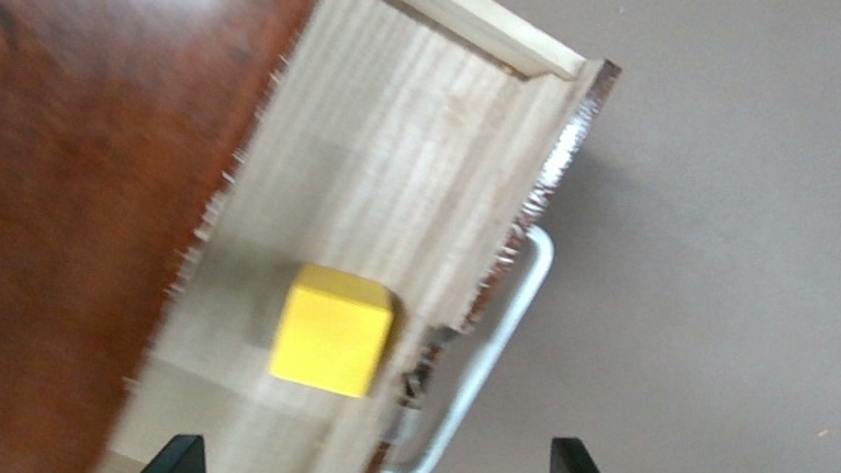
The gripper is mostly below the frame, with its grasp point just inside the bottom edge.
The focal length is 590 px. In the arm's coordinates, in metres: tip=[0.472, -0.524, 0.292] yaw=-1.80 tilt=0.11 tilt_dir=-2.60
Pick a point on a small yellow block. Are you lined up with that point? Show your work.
Small yellow block: pixel (338, 315)
Going straight down, the gripper lands at: (373, 332)
Error right in the image ≈ -0.018 m
Error up in the image ≈ 0.009 m
Image right, in the arm's axes = (cos(yaw), sin(yaw)) = (cos(-1.80), sin(-1.80)) = (-0.227, -0.974)
Image up, in the arm's axes = (-sin(yaw), cos(yaw)) = (0.974, -0.227)
Move = error right × image right + error up × image up = -0.018 × (-0.227, -0.974) + 0.009 × (0.974, -0.227) = (0.013, 0.015) m
New position = tip + move = (0.472, -0.524) + (0.013, 0.015) = (0.485, -0.509) m
Length of the move = √(0.013² + 0.015²) = 0.01985 m
Lined up (within 0.02 m)? 0.01985 < 0.02, so yes
